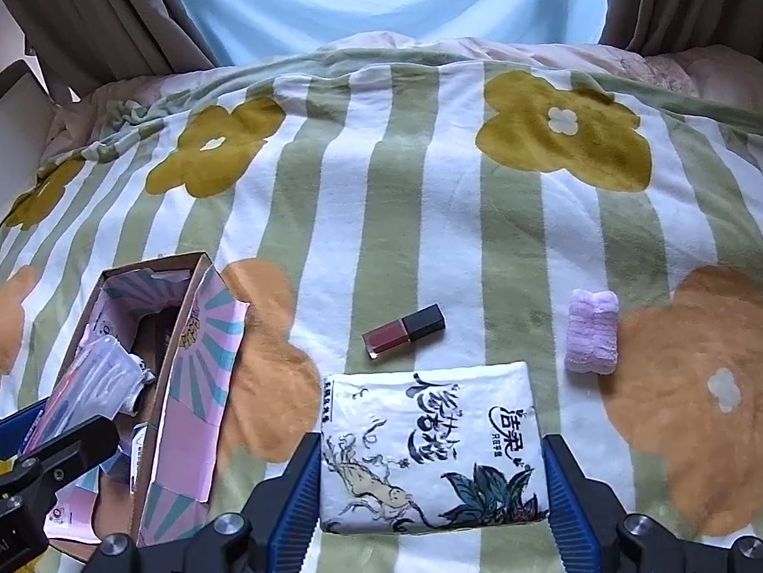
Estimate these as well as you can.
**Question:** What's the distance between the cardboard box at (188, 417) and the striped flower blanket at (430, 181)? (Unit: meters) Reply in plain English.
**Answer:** The actual distance between the cardboard box at (188, 417) and the striped flower blanket at (430, 181) is close to 0.371 m.

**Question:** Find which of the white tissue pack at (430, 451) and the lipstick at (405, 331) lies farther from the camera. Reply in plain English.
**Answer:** Of the two, the white tissue pack at (430, 451) and the lipstick at (405, 331), the farther is the lipstick.

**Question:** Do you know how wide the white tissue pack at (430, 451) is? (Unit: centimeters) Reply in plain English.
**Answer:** The real-world width of the white tissue pack at (430, 451) is close to 5.8 cm.

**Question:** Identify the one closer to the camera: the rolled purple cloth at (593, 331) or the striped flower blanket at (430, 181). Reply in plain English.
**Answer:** Looking at the rolled purple cloth at (593, 331) and the striped flower blanket at (430, 181), what sits nearer the lens is the rolled purple cloth.

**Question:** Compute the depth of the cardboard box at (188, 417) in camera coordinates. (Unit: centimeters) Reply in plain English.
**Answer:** The cardboard box at (188, 417) lies at roughly 33.0 cm from the camera.

